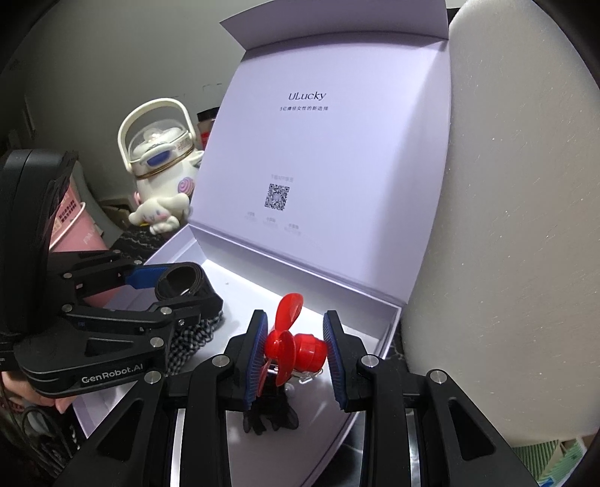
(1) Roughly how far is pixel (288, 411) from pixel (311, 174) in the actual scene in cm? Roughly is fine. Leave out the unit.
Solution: 17
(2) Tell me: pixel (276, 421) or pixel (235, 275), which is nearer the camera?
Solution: pixel (276, 421)
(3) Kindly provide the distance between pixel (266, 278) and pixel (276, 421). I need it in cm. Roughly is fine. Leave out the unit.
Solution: 12
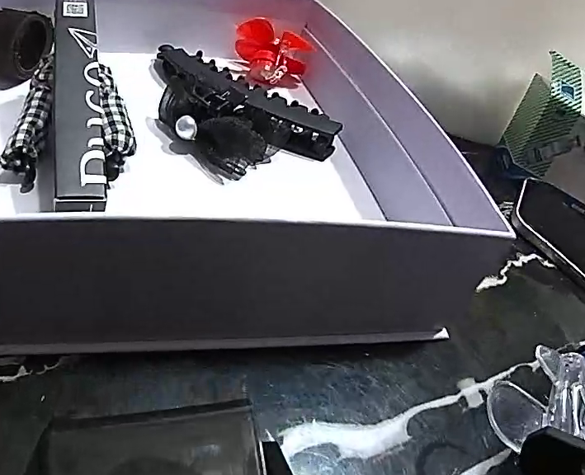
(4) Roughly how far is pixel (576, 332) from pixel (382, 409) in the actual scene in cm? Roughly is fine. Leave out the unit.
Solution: 15
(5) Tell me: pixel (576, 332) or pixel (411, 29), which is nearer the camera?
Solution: pixel (576, 332)
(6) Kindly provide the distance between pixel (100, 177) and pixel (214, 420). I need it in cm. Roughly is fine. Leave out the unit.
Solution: 11
